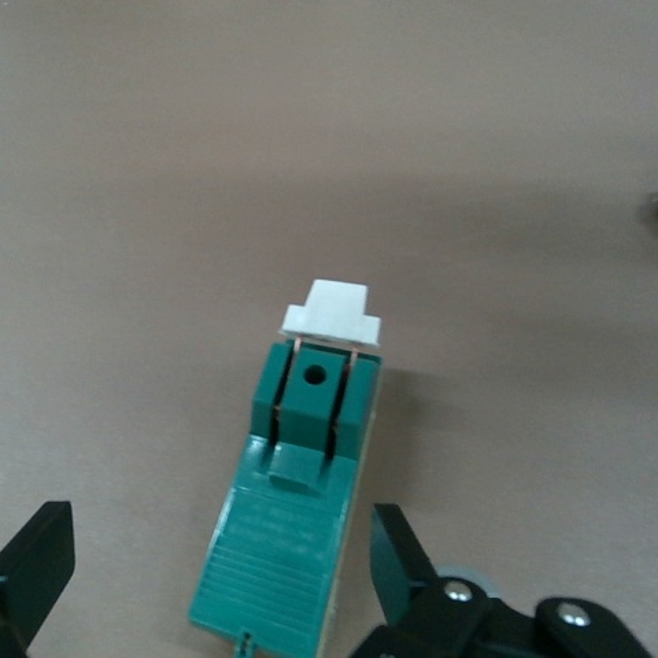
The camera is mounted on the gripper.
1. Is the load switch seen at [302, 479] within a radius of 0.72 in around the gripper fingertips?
no
